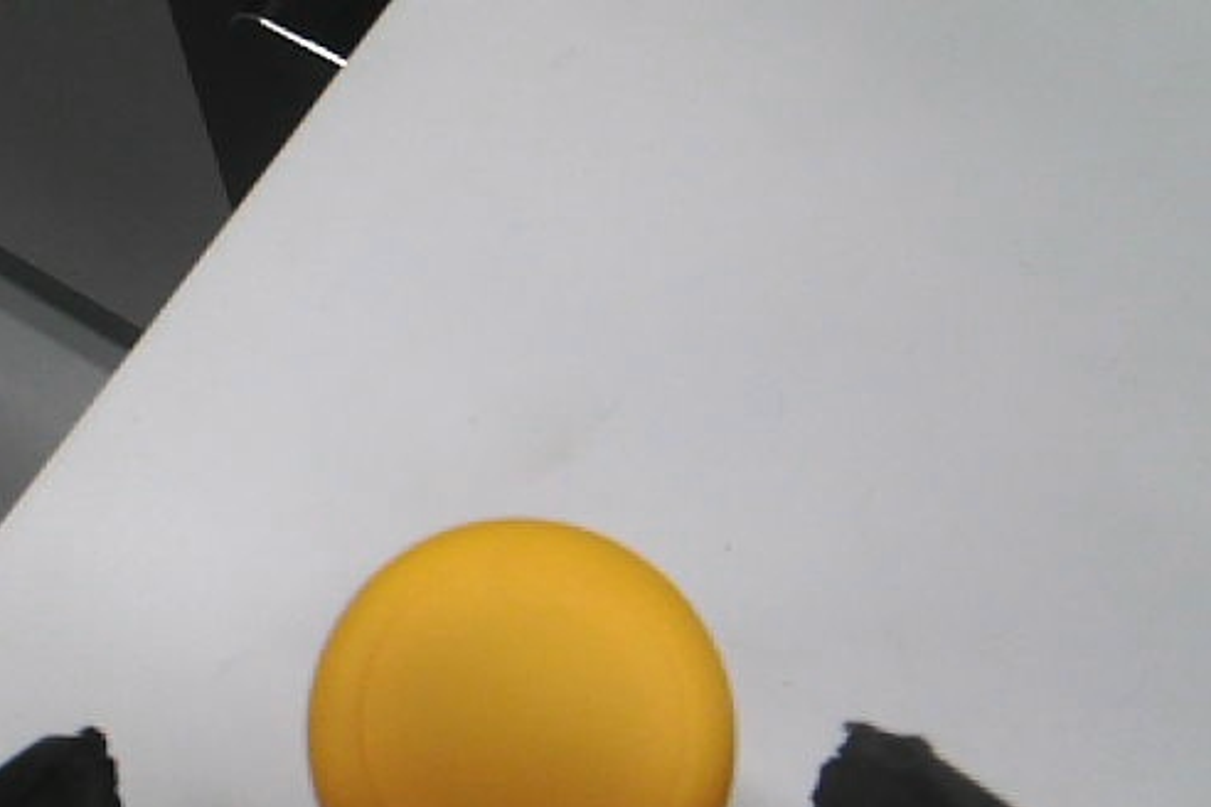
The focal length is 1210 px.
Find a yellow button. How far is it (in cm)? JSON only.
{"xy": [525, 724], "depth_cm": 10.8}
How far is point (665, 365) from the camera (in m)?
0.204
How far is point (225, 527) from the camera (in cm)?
19.1
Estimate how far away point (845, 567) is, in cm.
19.2
